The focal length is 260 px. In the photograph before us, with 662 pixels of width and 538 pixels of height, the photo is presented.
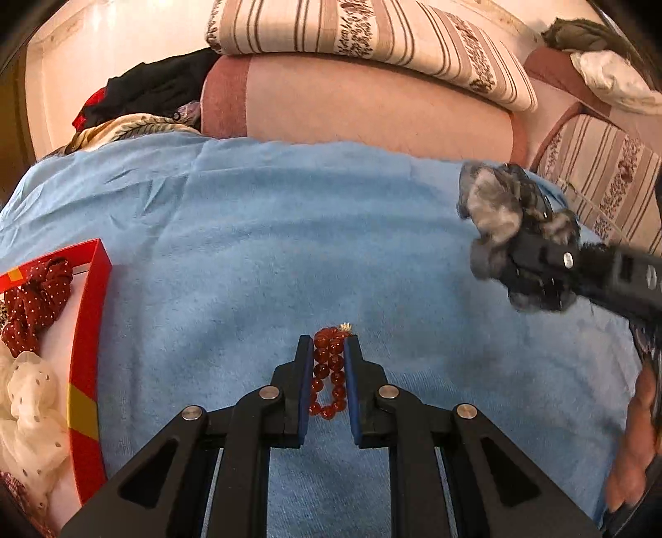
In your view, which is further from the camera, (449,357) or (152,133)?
(152,133)

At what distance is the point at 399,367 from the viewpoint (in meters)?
0.14

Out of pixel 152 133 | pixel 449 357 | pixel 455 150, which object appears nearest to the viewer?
pixel 449 357

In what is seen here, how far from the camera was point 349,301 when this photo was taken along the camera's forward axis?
0.573 feet

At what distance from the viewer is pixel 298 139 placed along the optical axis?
0.42 meters

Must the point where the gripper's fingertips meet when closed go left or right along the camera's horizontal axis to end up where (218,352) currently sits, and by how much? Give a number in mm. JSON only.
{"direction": "left", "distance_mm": 64}

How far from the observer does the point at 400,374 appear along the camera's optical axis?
0.14 m

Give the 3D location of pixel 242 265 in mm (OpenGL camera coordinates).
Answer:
(-63, 8, -178)

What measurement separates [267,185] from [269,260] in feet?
0.36

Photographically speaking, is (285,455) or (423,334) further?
(423,334)

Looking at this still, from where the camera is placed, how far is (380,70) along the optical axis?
0.36m

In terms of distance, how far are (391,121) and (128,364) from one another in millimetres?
526

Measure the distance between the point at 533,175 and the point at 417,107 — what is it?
0.37m

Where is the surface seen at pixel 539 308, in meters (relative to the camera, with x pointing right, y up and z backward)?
(0.122, -0.018, -0.109)

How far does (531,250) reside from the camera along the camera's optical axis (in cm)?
10.5

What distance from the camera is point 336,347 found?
11.9 centimetres

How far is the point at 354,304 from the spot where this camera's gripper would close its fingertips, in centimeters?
4.9

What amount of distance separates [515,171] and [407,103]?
0.39 meters

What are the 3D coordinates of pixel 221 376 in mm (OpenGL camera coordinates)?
(-61, -56, -125)

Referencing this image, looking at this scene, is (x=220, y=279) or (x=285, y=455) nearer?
(x=285, y=455)

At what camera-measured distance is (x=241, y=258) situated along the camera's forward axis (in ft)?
0.60

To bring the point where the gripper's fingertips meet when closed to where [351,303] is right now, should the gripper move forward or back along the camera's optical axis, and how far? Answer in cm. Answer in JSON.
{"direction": "forward", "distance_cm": 4.3}

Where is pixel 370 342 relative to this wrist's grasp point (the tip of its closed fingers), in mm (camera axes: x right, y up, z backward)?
(26, -7, -25)

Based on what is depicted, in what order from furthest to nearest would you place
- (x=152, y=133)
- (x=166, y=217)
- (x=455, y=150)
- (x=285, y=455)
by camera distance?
1. (x=455, y=150)
2. (x=152, y=133)
3. (x=166, y=217)
4. (x=285, y=455)

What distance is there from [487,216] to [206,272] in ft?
0.61

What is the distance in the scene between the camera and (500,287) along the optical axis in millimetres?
205

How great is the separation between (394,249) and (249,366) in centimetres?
15.0
